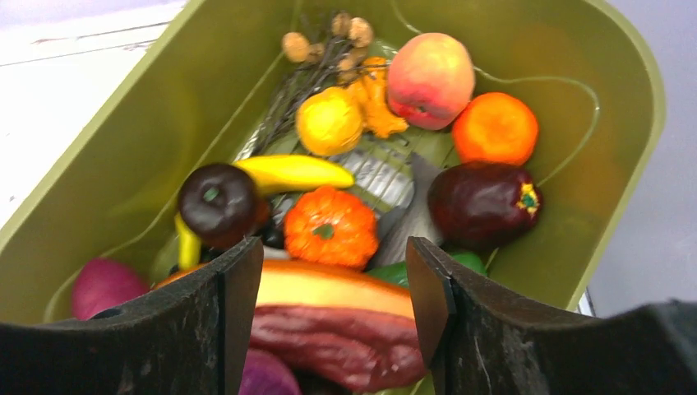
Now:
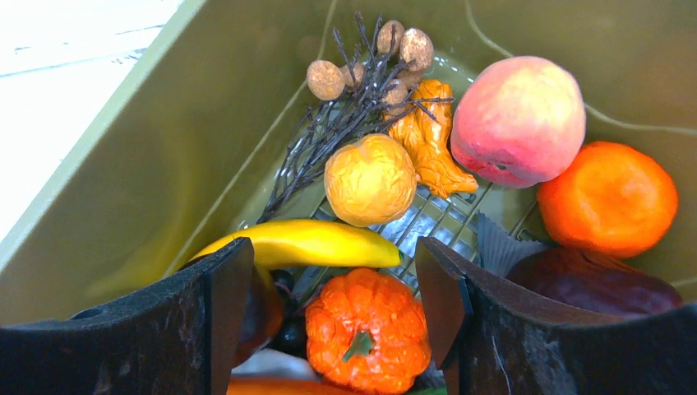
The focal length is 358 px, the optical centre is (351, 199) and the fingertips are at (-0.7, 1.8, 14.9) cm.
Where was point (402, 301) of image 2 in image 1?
[354, 203]
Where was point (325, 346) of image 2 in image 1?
[299, 234]
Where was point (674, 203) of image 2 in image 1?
[535, 127]
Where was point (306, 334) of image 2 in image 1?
[284, 233]
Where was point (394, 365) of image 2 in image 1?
[349, 245]
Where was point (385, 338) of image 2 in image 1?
[342, 226]
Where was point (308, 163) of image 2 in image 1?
[284, 114]
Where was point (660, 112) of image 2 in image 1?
[519, 67]
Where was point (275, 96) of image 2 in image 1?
[258, 66]
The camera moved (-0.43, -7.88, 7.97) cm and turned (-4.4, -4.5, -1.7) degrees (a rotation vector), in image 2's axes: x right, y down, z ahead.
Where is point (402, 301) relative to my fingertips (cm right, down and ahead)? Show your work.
Match in image 1: (354, 203)
Lens distortion: small
Without the rotation = (354, 203) rotated by (4.4, 4.5, 1.7) degrees = (383, 176)
Disparity in y = 176 − 301 = -125 px
Pixels from centre = 176 − 199 = -23 px
Depth = (focal length × move down − pixels from centre × move ahead) / disparity = (358 × (-7.88) − (-23) × 7.97) / (-125) = (-2821.04 − (-183.31)) / (-125) = -2637.73 / (-125) = 21.1 cm
Right of the camera = (x − centre x) × depth / focal length = (402 − 351) × 21.1 / 358 = 3.0 cm
Down from the camera = (y − centre y) × depth / focal length = (301 − 199) × 21.1 / 358 = 6.0 cm
From the fingertips = (right, down, depth) − fingertips = (3.0, 6.0, 21.1) − (-0.7, 1.8, 14.9) = (3.7, 4.2, 6.2) cm
Is that point where the fingertips would close? no
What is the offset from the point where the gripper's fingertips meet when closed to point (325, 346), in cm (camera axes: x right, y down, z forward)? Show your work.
Match in image 1: (299, 234)
Lens distortion: small
Without the rotation = (299, 234) rotated by (4.4, 4.5, 1.7) degrees = (327, 205)
Disparity in y = 205 − 346 = -141 px
Pixels from centre = 205 − 199 = 6 px
Depth = (focal length × move down − pixels from centre × move ahead) / disparity = (358 × (-7.88) − 6 × 7.97) / (-141) = (-2821.04 − 47.82) / (-141) = -2868.86 / (-141) = 20.3 cm
Right of the camera = (x − centre x) × depth / focal length = (325 − 351) × 20.3 / 358 = -1.5 cm
Down from the camera = (y − centre y) × depth / focal length = (346 − 199) × 20.3 / 358 = 8.3 cm
From the fingertips = (right, down, depth) − fingertips = (-1.5, 8.3, 20.3) − (-0.7, 1.8, 14.9) = (-0.8, 6.5, 5.4) cm
Is that point where the fingertips would close? no
